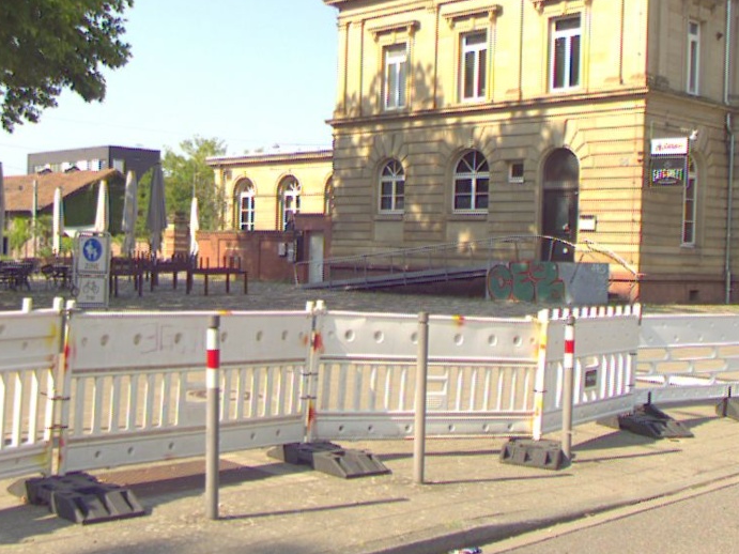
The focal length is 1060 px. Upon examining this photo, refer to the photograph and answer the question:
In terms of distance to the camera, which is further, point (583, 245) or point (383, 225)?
point (383, 225)

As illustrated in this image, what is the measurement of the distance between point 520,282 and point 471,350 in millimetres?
23432

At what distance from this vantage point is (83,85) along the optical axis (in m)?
19.5

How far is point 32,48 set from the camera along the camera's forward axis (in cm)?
1905

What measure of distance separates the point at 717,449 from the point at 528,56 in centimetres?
2569

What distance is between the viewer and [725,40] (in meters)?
34.1

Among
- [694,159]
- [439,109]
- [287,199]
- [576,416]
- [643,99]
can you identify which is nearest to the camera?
[576,416]

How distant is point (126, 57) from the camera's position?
68.6 ft

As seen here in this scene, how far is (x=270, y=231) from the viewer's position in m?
42.0

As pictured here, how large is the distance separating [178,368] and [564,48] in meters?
28.3

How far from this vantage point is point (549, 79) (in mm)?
33071

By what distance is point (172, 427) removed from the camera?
666 centimetres

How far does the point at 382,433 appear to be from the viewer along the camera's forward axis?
8.03 metres

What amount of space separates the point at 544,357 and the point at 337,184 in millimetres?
30448

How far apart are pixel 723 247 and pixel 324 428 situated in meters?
28.7

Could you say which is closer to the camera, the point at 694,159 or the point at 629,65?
the point at 629,65

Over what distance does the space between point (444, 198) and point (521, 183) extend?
2962 millimetres

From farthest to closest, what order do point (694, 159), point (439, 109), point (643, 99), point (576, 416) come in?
1. point (439, 109)
2. point (694, 159)
3. point (643, 99)
4. point (576, 416)

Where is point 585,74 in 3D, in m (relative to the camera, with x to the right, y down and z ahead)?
(6.15, -5.69, 32.21)

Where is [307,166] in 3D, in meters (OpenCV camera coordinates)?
(-2.86, -4.81, 47.71)

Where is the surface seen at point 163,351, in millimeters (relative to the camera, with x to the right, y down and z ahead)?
(-1291, 447, 6530)

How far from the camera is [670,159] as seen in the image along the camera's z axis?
30671 mm

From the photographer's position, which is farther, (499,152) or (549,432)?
(499,152)
